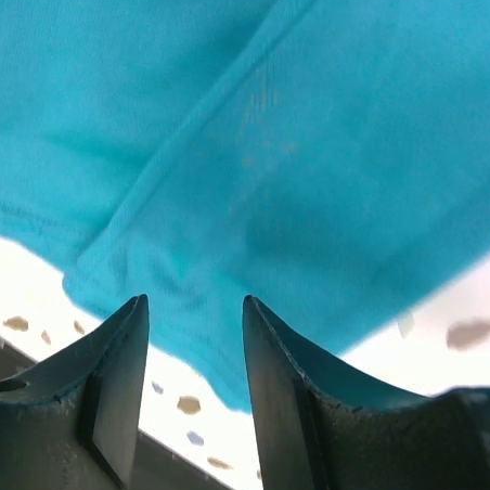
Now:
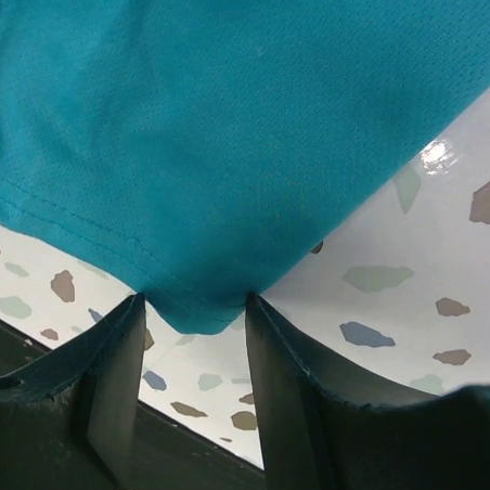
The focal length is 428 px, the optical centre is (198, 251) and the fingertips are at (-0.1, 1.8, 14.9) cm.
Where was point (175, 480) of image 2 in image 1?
out of view
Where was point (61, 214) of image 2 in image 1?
[158, 321]
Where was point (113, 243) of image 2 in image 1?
[191, 343]
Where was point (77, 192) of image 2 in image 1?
[172, 308]
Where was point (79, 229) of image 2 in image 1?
[167, 332]
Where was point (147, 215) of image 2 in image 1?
[218, 324]
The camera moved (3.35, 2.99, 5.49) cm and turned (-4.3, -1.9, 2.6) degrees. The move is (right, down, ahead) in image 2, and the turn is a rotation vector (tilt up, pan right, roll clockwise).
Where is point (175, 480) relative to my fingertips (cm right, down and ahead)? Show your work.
Match in image 1: out of view, so can't triangulate
Depth by eye: about 27.7 cm
Right of the camera: about -1.5 cm
Down from the camera: about 15.0 cm
Offset = (right, down, depth) - fingertips = (-1.5, 15.0, 27.7) - (-0.1, 1.8, 14.9) = (-1.4, 13.2, 12.8) cm
Is that point where the fingertips would close? no
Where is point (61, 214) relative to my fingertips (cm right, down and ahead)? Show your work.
Match in image 1: (158, 321)
Lens distortion: small
Corrected for the turn = (158, 321) rotated by (4.3, 1.9, -2.6) degrees = (175, 290)
Disparity in x = 175 - 61 = 114 px
Pixels from centre = 175 - 198 = -23 px
Depth = (focal length * move right - pixels from centre * move ahead) / disparity = (428 * 3.35 - (-23) * 5.49) / 114 = (1433.8 - (-126.27)) / 114 = 1560.07 / 114 = 13.7 cm
Right of the camera = (x - centre x) * depth / focal length = (61 - 198) * 13.7 / 428 = -4.4 cm
Down from the camera = (y - centre y) * depth / focal length = (214 - 251) * 13.7 / 428 = -1.2 cm
Offset = (right, down, depth) - fingertips = (-4.4, -1.2, 13.7) - (-0.1, 1.8, 14.9) = (-4.3, -3.0, -1.2) cm
Is that point where the fingertips would close? no
